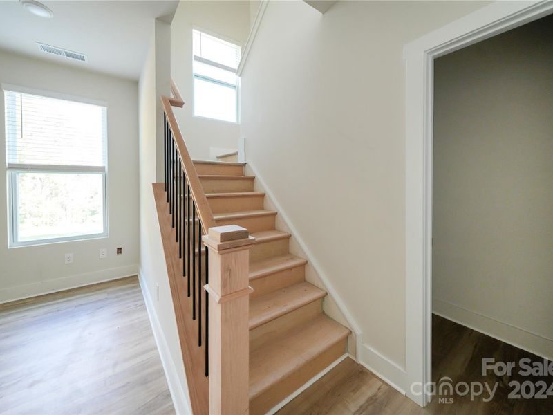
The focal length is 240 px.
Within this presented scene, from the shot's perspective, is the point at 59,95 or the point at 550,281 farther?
the point at 59,95

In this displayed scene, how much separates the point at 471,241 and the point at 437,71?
1491 millimetres

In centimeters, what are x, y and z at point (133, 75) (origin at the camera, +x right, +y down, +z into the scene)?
(-183, -167, 298)

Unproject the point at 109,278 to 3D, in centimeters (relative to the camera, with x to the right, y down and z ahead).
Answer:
(-218, 92, 305)

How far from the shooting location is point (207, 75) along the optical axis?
368 centimetres

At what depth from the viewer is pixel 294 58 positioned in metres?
2.19

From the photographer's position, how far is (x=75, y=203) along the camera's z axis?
9.34 feet

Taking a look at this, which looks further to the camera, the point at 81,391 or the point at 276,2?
the point at 276,2

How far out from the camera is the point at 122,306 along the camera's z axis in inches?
96.1

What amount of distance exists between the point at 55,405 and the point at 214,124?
3446 millimetres

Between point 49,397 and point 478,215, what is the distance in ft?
10.8

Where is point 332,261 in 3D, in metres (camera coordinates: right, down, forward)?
(0.43, 0.42, 1.86)

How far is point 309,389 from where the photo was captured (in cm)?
144

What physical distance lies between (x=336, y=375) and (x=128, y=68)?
145 inches

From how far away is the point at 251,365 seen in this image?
138cm

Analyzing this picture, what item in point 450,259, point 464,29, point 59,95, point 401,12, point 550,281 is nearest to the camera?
point 464,29

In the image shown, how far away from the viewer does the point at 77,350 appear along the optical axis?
181 centimetres

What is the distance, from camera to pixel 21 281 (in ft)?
8.33

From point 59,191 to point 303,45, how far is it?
312 centimetres

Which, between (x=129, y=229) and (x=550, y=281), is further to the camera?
(x=129, y=229)

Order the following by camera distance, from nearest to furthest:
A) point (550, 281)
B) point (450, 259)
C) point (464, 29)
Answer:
point (464, 29)
point (550, 281)
point (450, 259)

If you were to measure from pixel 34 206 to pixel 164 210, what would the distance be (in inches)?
79.8

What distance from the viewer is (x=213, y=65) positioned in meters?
3.72
